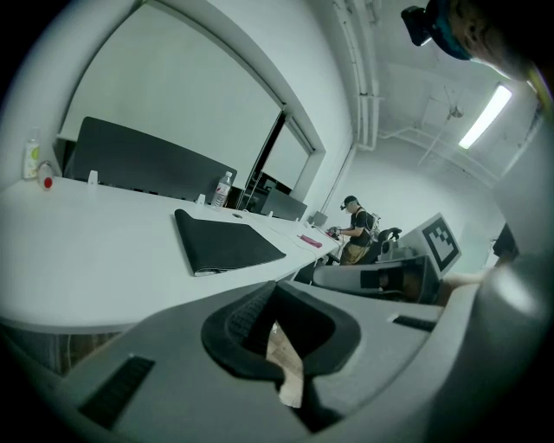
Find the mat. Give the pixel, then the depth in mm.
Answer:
(227, 243), 426 mm

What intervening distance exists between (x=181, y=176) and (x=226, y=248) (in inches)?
17.51

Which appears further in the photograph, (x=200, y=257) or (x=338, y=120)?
(x=338, y=120)

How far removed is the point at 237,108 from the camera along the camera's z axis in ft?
2.295

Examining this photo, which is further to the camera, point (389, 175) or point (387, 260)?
point (389, 175)

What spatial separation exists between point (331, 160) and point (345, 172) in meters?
0.868

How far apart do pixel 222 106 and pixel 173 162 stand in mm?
486

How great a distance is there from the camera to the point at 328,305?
6.4cm

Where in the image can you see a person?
[355, 229]

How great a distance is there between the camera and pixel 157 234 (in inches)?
11.29

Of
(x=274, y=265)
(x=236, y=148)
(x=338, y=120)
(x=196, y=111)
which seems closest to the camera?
(x=274, y=265)

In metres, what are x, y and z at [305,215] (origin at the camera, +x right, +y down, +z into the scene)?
(0.465, -0.073, 2.003)

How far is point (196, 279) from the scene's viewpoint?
24.1cm

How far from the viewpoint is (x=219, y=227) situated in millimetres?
514

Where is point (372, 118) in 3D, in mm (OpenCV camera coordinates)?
(1641, -1719, 1589)

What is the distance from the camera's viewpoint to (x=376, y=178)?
2.203 metres

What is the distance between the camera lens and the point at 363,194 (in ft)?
7.639

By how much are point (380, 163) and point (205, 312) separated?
3286 millimetres

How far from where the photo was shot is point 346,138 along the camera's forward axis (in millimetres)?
2021
